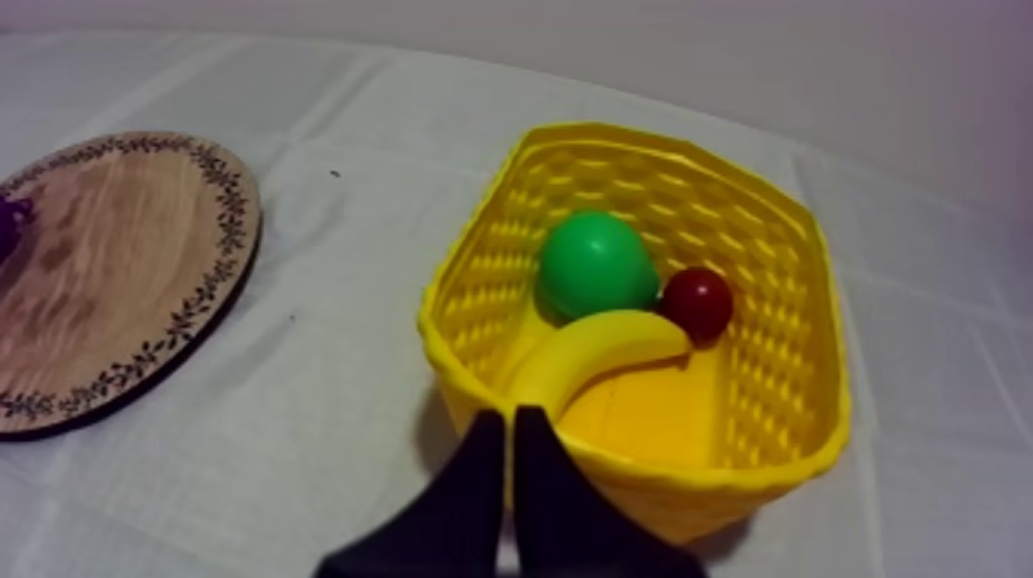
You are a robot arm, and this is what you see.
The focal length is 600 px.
Q: How much jaw opening does the green fruit at pixel (597, 274) require? In millimetres, please.
A: 66 millimeters
Q: Please work out how wide the small red fruit at pixel (694, 306) is. In millimetres, please.
A: 46 millimeters
Q: I need the actual distance from the green fruit at pixel (597, 274) to the yellow basket at pixel (712, 217), not the on-screen one. In millimetres, please.
A: 90 millimeters
